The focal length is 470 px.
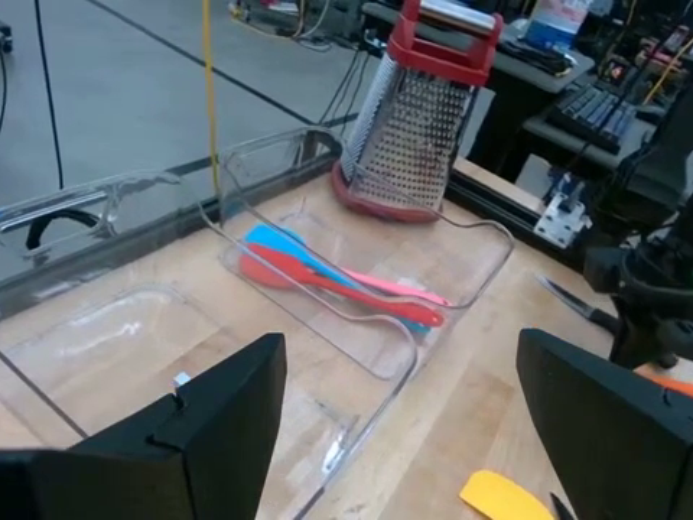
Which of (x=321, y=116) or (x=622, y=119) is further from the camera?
(x=321, y=116)

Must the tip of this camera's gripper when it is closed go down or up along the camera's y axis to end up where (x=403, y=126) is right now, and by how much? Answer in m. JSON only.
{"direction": "up", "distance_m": 0.177}

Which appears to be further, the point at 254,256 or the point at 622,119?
the point at 622,119

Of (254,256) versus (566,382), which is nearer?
(566,382)

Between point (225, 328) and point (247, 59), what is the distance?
3711mm

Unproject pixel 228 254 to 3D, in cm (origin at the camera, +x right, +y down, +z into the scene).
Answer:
(-11.7, -0.5, 47.0)

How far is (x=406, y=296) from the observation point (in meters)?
0.486

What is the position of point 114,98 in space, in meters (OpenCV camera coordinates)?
(-1.276, -0.887, 2.592)

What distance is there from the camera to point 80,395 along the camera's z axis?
31.8 cm

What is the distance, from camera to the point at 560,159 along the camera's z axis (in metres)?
0.945

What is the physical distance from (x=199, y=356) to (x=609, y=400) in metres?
0.340

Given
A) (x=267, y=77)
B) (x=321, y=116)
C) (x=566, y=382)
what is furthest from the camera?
(x=267, y=77)

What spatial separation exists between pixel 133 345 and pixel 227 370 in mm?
314

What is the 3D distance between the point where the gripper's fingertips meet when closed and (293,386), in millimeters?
279

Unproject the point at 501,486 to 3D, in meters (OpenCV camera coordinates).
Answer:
(0.117, 0.170, 0.346)

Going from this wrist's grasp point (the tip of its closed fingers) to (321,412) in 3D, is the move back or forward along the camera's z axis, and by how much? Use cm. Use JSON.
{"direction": "forward", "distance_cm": 25.1}

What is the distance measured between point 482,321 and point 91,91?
278.6cm

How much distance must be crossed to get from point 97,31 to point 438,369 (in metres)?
3.784

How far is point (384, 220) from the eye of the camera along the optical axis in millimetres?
606

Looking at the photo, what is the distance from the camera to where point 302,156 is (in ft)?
2.026

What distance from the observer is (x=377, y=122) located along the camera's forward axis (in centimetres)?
55.0

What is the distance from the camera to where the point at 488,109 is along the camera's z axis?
3.247 feet

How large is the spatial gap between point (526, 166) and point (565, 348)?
1016mm

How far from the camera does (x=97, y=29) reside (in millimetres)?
3302

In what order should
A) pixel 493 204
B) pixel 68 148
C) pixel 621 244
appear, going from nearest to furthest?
pixel 621 244 < pixel 493 204 < pixel 68 148

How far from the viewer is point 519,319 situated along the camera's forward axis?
52.0 centimetres

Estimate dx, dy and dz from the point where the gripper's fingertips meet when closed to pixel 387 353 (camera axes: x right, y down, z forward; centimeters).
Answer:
(2.5, 6.5, 31.7)
